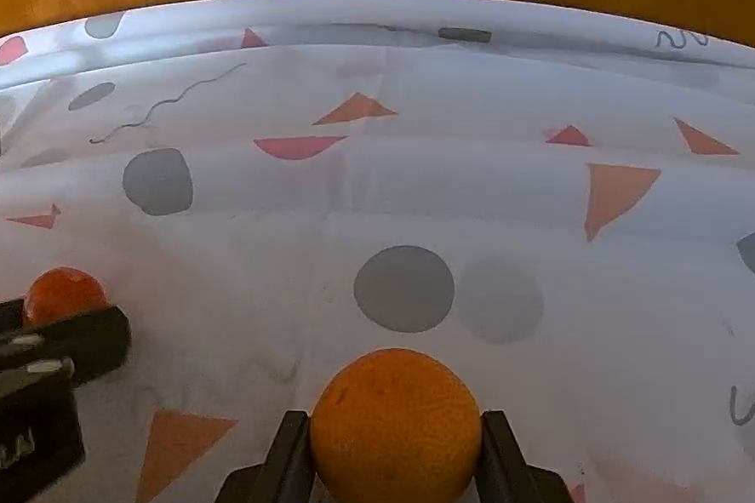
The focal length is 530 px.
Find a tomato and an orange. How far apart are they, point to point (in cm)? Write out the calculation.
Tomato: at (65, 294), depth ≈ 13.7 cm
Orange: at (397, 434), depth ≈ 9.8 cm
Difference across the image ≈ 10.3 cm
Depth difference = 13.7 − 9.8 = 3.9 cm
Total distance = √(difference across the image² + depth difference²) = √(10.3² + 3.9²) = 11.0 cm
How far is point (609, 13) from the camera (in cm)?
25.8
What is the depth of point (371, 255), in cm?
16.8
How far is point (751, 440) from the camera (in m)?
0.122
